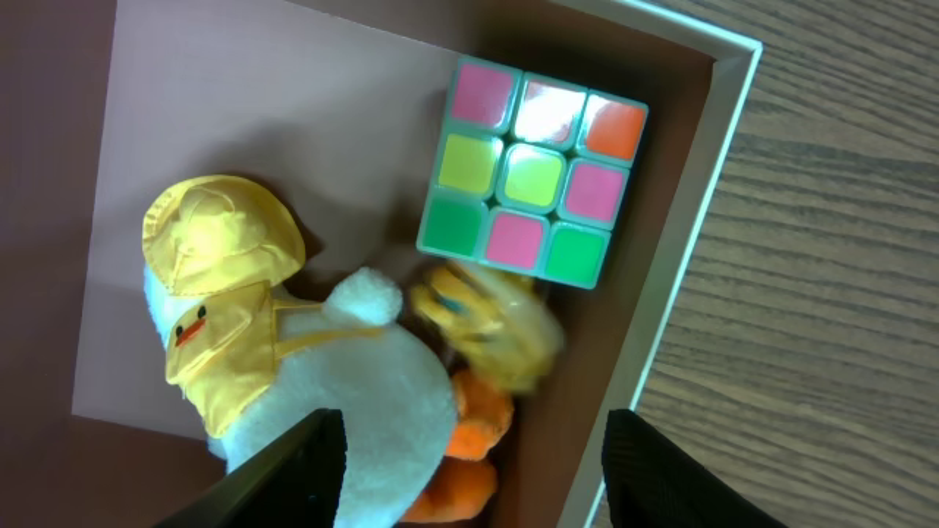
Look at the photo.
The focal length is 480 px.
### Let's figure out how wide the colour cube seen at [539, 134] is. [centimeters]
5.5 cm

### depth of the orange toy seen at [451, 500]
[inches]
Approximately 7.2 in.

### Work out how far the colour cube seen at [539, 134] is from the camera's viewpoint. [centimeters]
I'd say 13.5 cm.

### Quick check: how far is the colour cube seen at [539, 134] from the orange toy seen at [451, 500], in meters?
My estimate is 0.140 m.

